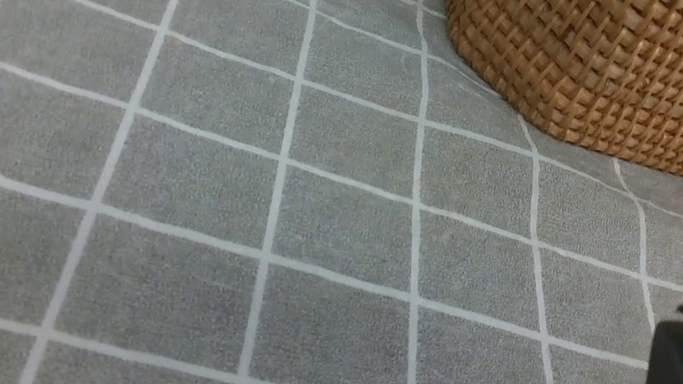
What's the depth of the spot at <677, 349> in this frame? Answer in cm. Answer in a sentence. The spot at <677, 349> appears at a camera distance of 9.9 centimetres.
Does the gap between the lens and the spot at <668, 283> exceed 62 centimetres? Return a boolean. false
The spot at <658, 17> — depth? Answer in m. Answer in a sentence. The camera sees the spot at <658, 17> at a depth of 0.284 metres.
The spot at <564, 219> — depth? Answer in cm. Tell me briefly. The spot at <564, 219> sits 30.4 centimetres from the camera.
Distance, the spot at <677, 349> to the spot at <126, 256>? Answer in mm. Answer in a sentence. In the real scene, the spot at <677, 349> and the spot at <126, 256> are separated by 158 millimetres, point to point.
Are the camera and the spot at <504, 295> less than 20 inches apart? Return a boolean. true
